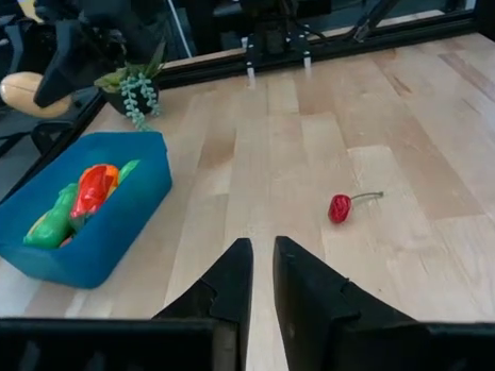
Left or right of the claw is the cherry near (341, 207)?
right

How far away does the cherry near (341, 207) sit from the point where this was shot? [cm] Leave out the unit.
31.9

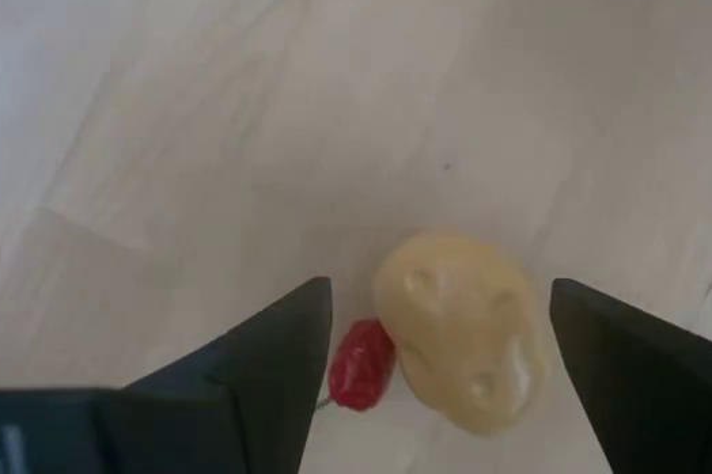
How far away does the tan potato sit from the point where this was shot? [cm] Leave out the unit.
11.2

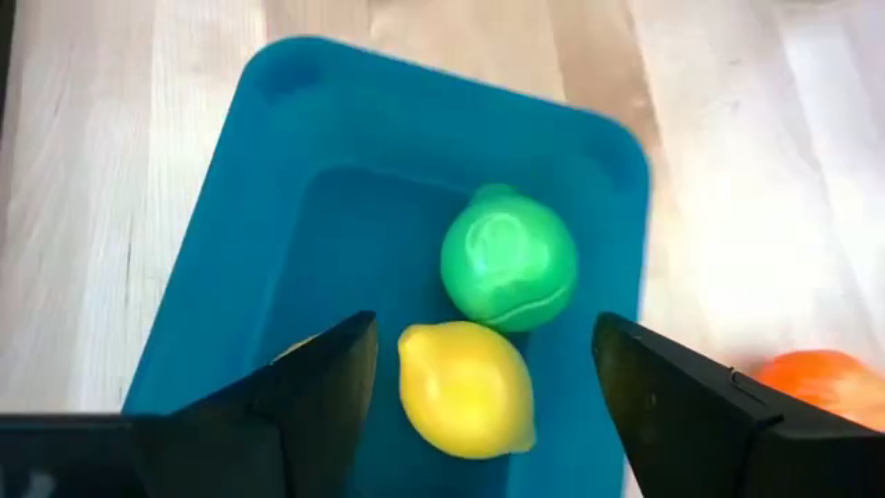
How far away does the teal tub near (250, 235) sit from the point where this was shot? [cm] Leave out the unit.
14.7

